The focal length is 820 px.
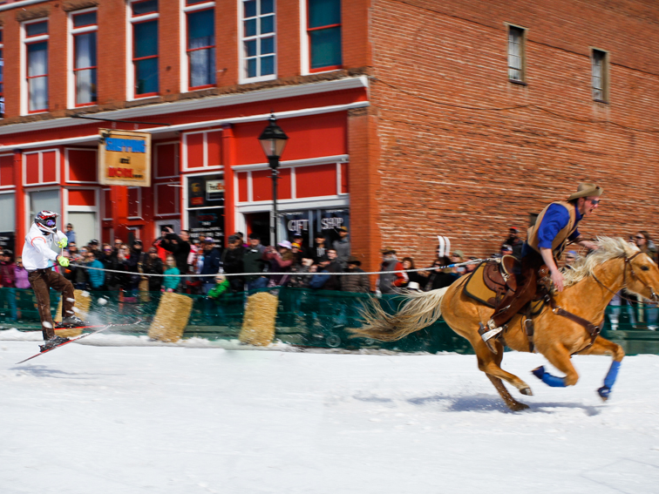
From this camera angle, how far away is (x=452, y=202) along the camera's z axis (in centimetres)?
1927

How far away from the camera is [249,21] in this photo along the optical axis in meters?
19.8

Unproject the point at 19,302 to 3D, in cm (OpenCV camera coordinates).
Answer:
(-635, 114, 1680)

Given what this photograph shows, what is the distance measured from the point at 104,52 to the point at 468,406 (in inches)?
668

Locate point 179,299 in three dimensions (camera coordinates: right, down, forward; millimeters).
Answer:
(-2669, 928, 14529)

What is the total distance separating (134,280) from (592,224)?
1282 cm

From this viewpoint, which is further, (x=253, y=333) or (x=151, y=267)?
(x=151, y=267)

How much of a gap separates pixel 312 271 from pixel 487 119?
784 cm

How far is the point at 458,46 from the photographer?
774 inches

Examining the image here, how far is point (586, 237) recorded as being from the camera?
22.4 m

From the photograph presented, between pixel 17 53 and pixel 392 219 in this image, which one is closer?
pixel 392 219

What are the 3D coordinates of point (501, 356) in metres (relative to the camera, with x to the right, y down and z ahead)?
(1.80, 1.15, 8.54)

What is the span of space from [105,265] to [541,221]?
11.7 metres

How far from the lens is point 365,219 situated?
17.7m

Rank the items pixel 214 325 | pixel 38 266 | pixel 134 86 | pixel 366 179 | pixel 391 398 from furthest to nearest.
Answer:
pixel 134 86 > pixel 366 179 > pixel 214 325 > pixel 38 266 > pixel 391 398

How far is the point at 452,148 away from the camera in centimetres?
1936

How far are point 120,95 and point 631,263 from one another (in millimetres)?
16749

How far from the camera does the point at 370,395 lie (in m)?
9.61

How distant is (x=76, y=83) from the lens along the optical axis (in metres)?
23.0

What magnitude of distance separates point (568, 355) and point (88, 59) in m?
18.6

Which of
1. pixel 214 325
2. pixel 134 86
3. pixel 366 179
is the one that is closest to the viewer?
pixel 214 325

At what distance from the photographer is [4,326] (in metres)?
17.0

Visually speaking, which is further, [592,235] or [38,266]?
[592,235]
